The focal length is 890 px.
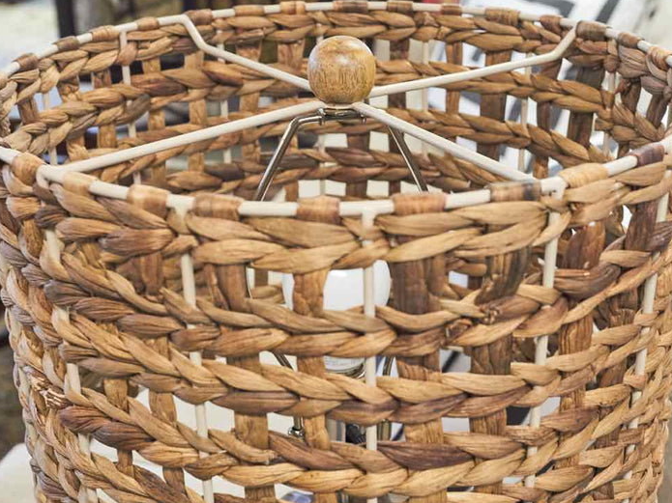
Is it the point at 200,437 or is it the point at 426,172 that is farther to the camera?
the point at 426,172

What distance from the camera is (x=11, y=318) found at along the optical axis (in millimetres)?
467

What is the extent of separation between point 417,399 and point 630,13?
2.63ft

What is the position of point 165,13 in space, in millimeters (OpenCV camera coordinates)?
(-439, -617, 2291)

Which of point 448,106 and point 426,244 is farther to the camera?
point 448,106

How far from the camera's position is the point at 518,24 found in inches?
26.7

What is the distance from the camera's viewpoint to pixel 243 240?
35 centimetres

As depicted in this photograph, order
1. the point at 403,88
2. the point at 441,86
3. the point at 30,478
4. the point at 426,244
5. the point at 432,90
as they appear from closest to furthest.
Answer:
1. the point at 426,244
2. the point at 403,88
3. the point at 441,86
4. the point at 30,478
5. the point at 432,90

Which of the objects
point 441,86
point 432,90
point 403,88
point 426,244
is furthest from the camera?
point 432,90

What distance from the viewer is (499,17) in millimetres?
679

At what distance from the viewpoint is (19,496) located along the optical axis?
89cm

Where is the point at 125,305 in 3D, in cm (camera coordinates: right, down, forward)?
(-9, 2, 38)

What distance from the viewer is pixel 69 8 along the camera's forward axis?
234cm

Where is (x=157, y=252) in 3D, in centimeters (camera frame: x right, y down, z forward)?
(-7, 0, 36)

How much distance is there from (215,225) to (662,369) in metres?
0.25

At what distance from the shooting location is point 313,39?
765 mm

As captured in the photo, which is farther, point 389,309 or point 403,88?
point 403,88

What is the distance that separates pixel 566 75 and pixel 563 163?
0.33 meters

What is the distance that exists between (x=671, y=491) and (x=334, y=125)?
1.48 feet

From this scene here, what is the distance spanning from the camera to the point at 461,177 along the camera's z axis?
73 cm

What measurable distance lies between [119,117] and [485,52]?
0.94ft

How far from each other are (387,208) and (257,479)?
0.45ft

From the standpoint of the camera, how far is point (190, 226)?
35cm
